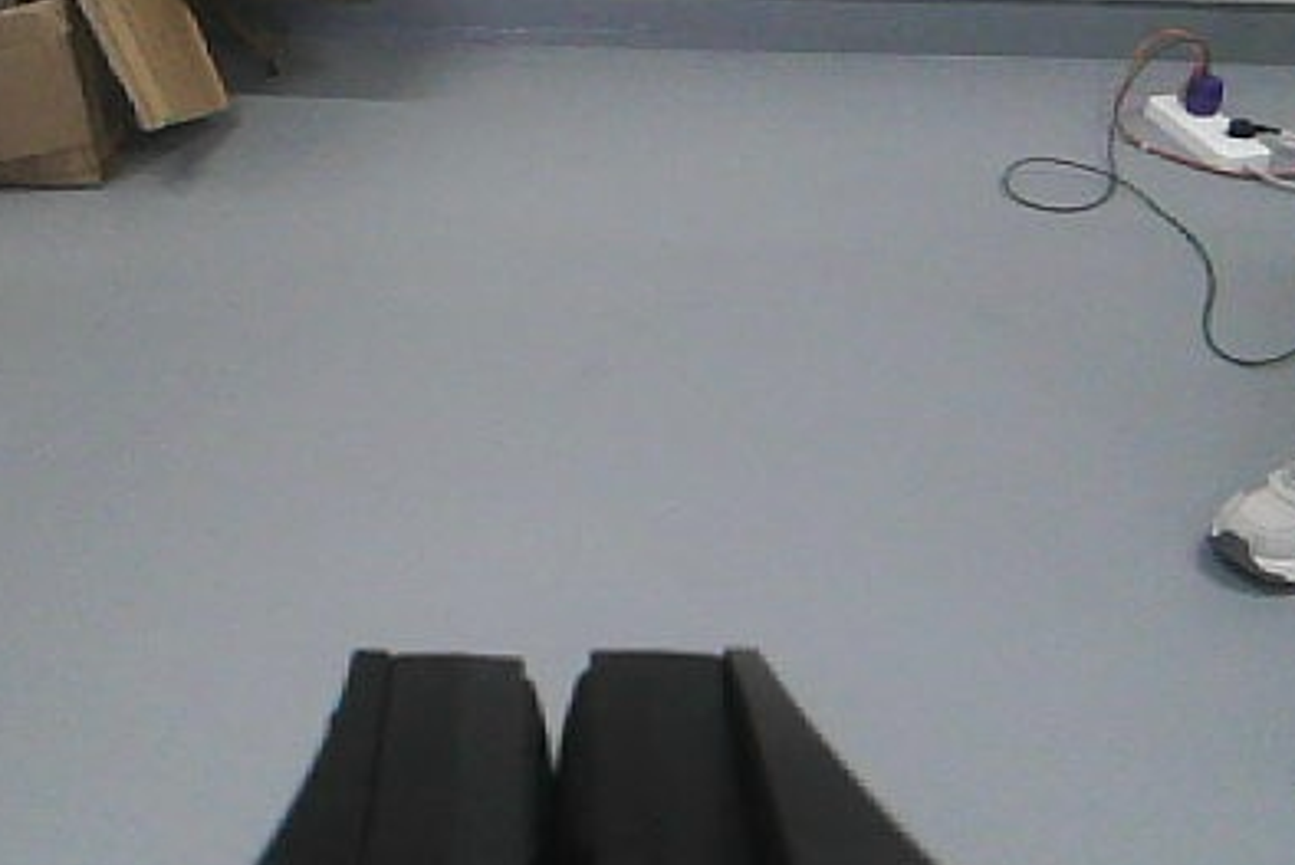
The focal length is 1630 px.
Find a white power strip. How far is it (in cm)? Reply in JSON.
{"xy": [1201, 136], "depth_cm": 234.7}
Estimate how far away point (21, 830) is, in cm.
127.2
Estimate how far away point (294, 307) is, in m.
1.952
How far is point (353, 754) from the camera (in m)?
0.111
